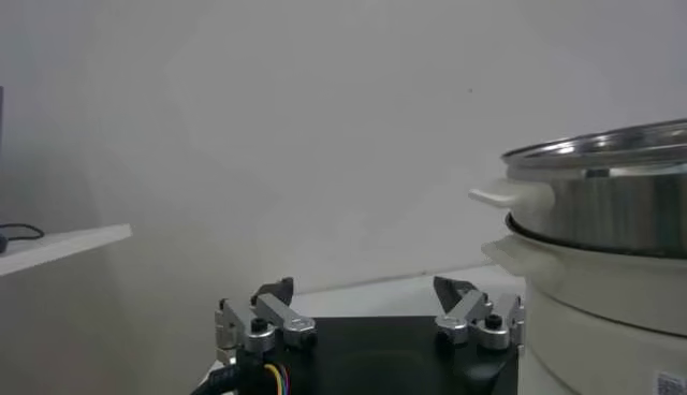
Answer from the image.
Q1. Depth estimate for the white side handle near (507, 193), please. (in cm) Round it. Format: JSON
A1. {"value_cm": 30}

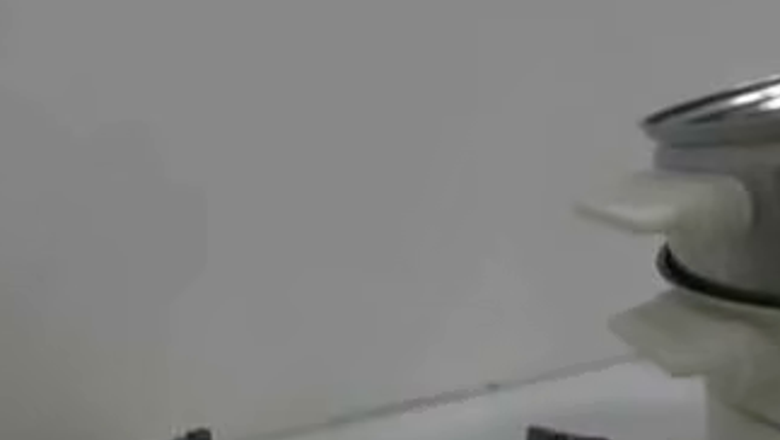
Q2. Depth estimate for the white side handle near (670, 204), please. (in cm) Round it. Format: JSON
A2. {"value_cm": 31}

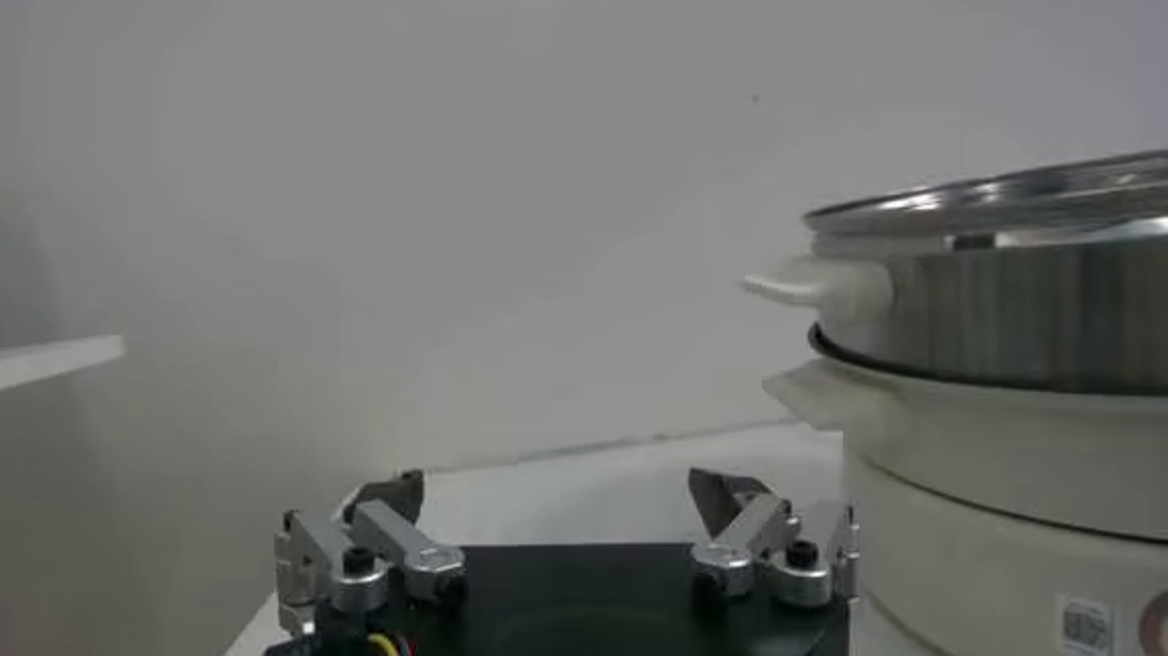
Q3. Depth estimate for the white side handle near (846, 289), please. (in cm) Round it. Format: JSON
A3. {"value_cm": 30}

